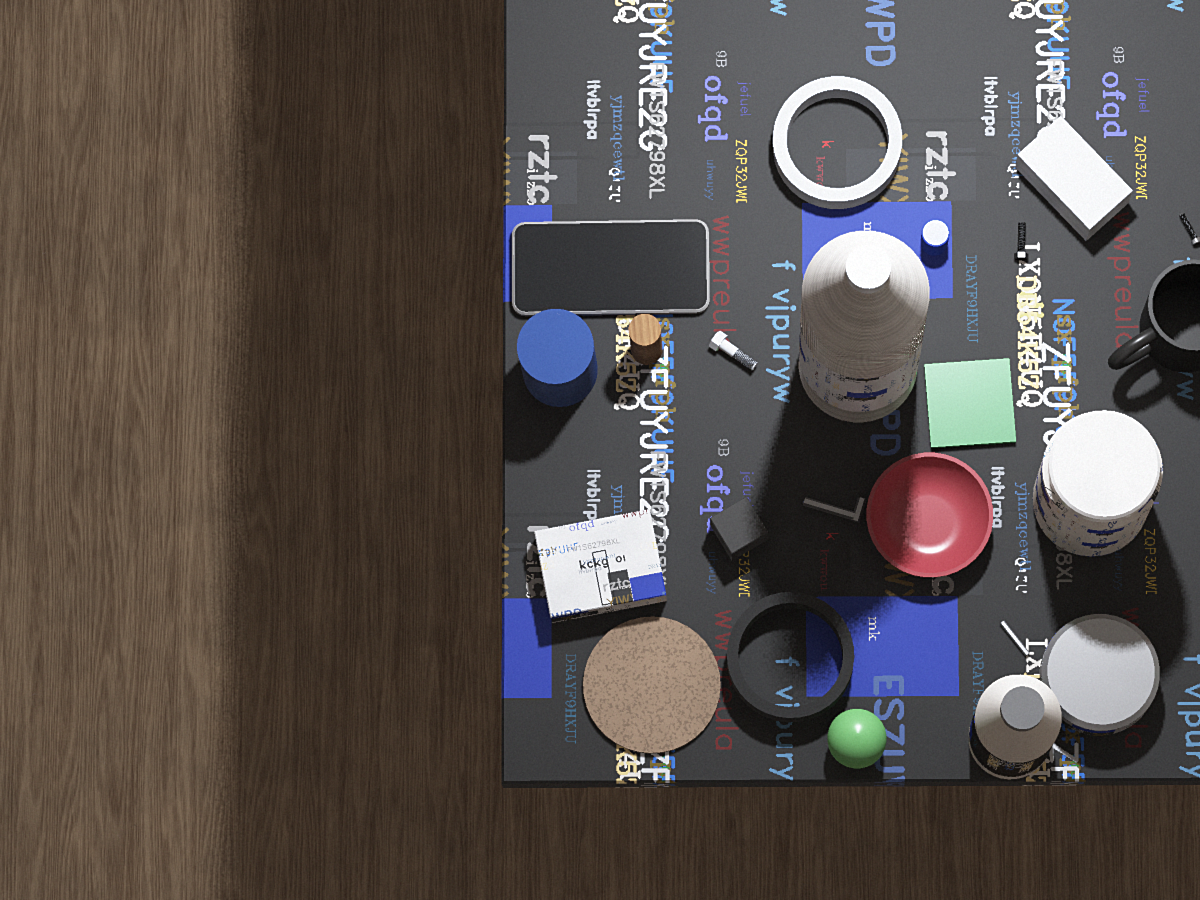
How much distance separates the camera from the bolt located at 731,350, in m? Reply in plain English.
From where the picture was taken, the bolt located at 731,350 is about 3.32 m away.
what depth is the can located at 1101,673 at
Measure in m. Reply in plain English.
From the viewpoint of this photo, the can located at 1101,673 is 3.24 m away.
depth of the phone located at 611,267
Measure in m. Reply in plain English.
The camera is separated from the phone located at 611,267 by 3.34 m.
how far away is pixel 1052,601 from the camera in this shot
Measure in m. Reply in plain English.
The camera sees pixel 1052,601 at a depth of 3.29 m.
